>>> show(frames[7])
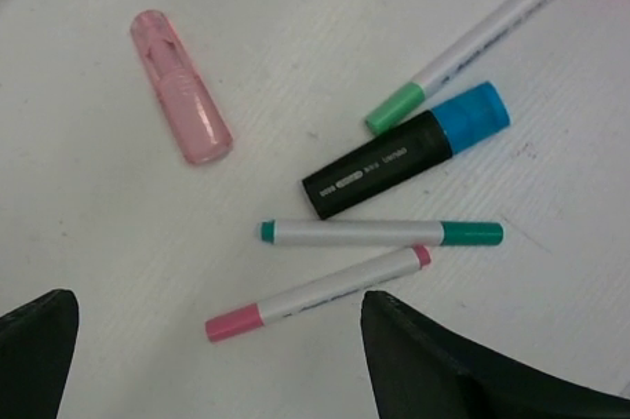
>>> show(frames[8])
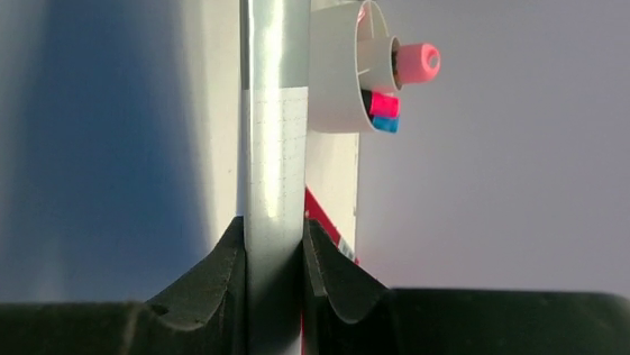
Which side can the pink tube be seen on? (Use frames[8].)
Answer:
right
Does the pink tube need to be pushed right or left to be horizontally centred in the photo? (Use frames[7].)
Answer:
right
